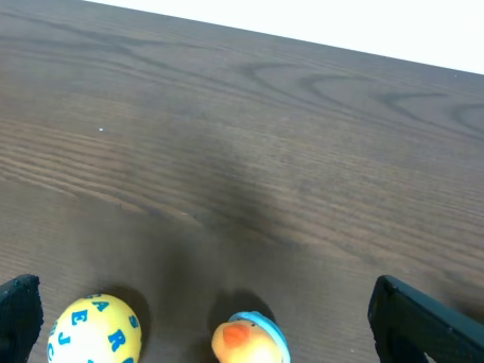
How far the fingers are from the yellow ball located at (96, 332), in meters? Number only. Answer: 0.170
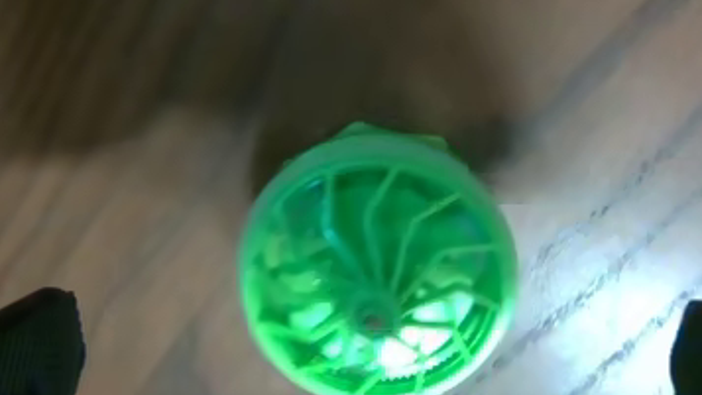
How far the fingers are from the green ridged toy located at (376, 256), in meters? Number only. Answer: 0.021
